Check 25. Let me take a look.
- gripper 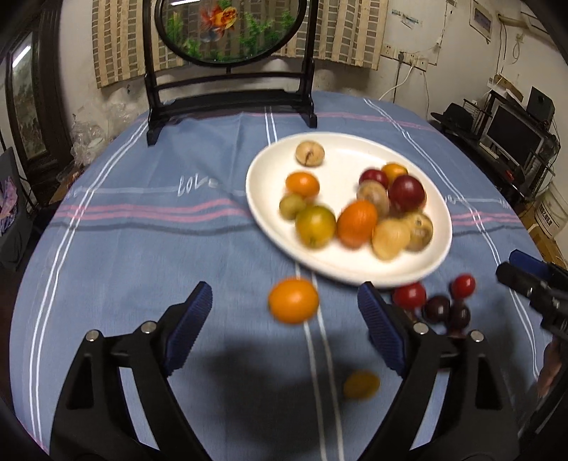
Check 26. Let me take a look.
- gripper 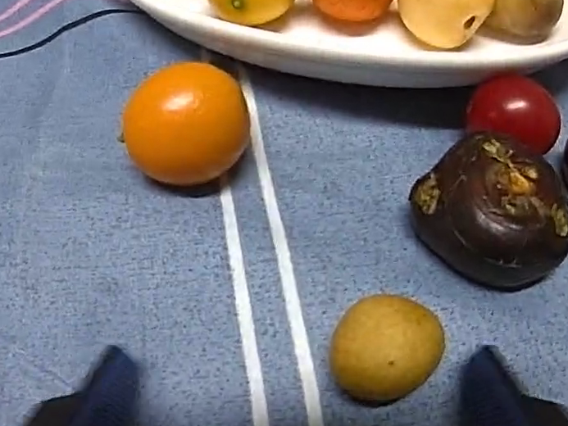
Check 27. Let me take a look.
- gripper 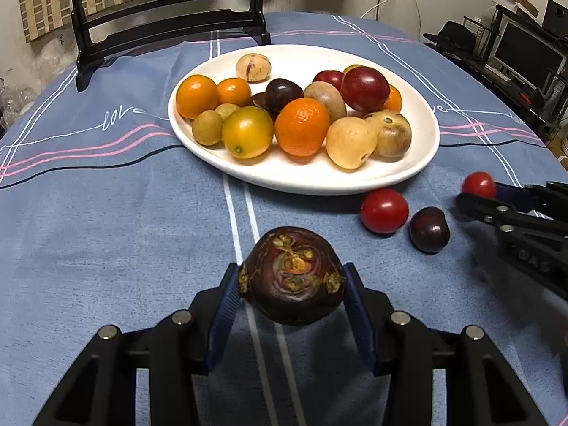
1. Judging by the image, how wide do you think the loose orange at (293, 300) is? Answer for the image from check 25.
3.8 centimeters.
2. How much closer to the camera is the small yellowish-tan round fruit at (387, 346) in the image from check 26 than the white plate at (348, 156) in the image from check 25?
21.0 centimeters.
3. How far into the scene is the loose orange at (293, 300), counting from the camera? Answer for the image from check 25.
14.7 centimeters.
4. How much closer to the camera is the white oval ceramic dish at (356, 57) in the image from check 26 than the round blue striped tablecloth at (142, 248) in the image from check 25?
5.2 centimeters.
